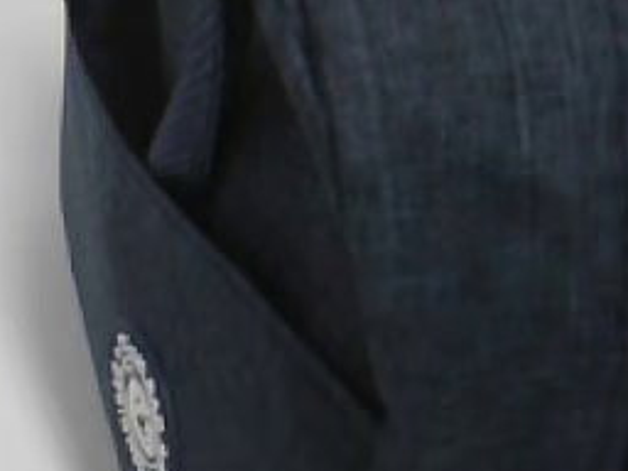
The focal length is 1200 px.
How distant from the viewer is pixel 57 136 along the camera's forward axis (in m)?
0.421

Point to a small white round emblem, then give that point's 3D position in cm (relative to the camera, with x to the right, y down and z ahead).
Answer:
[141,410], at (-3.6, 3.7, 25.0)

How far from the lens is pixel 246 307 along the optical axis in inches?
7.70

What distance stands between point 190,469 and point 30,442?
0.102m

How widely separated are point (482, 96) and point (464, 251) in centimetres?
1.9

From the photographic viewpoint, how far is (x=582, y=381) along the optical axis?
16.9 centimetres

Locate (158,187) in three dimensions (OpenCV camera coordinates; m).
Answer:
(-0.028, -0.009, 0.218)

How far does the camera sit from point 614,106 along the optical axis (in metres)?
0.158

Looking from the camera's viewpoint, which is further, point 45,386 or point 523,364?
point 45,386

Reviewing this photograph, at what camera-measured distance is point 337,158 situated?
0.150m

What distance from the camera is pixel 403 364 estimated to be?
0.159m

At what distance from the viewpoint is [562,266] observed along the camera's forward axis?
16.0 centimetres

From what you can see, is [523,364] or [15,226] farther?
[15,226]

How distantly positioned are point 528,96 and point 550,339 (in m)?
0.033

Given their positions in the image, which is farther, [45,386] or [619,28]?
[45,386]

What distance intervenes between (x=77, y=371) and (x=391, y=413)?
194 mm

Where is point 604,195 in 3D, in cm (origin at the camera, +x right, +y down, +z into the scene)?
(3.8, -0.5, 15.9)

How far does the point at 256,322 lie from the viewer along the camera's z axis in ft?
0.633
